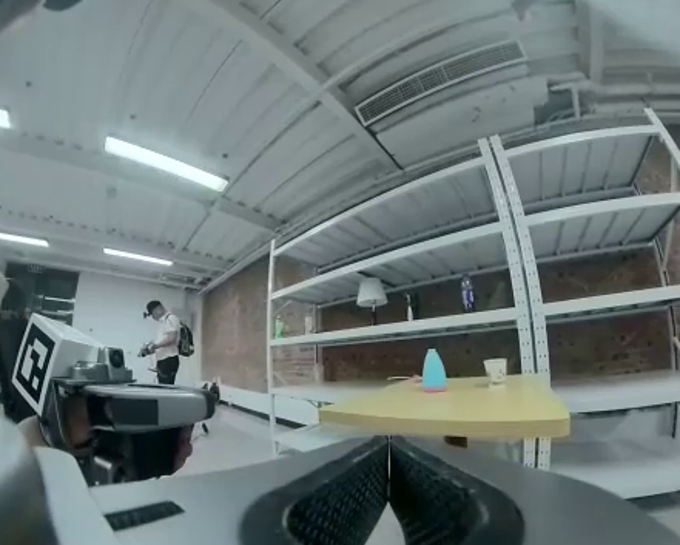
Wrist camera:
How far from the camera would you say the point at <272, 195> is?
3.07 m
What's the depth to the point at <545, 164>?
0.98 m
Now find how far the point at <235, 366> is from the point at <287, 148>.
3.42 m
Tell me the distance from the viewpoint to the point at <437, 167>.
2.01 m
